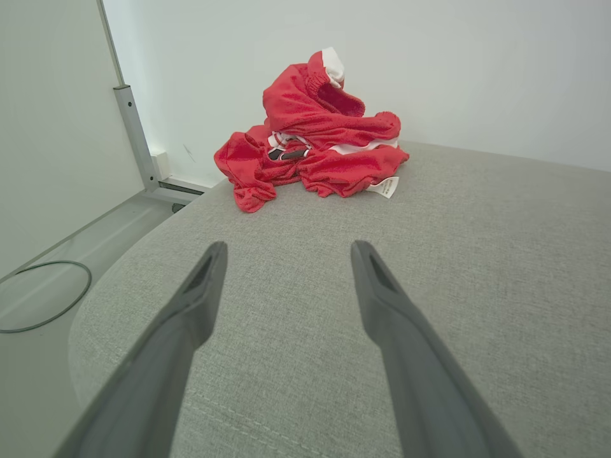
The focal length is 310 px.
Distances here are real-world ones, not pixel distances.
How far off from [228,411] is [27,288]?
79.0 cm

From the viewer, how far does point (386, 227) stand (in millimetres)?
303

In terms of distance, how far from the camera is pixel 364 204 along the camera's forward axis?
1.104 feet

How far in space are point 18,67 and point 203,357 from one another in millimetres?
749

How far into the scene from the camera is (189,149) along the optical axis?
0.950 metres

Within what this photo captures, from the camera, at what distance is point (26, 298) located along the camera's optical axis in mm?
646

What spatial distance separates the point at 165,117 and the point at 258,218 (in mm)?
787

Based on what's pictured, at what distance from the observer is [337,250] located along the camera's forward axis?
0.280 metres

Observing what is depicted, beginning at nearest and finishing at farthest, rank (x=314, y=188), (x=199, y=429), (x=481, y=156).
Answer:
(x=199, y=429) → (x=314, y=188) → (x=481, y=156)

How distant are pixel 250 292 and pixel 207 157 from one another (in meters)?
0.783

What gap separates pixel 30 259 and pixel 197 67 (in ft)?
2.063

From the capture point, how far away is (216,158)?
14.68 inches

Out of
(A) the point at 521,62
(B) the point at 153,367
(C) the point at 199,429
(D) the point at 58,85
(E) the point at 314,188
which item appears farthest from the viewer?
(D) the point at 58,85

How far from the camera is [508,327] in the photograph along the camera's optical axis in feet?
0.705

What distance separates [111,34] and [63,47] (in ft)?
0.574

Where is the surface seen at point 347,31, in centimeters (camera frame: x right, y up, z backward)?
(8.5, 40.7, -64.1)

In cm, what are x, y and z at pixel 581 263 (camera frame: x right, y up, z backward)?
(22.8, -2.9, -25.6)

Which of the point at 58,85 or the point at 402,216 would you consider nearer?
the point at 402,216

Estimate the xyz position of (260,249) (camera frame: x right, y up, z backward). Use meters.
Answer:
(-0.043, -0.019, -0.290)

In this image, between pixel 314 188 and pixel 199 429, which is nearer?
pixel 199 429

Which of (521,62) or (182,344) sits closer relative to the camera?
(182,344)

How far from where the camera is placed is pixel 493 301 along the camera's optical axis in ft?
0.759

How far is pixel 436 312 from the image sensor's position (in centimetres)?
22.7
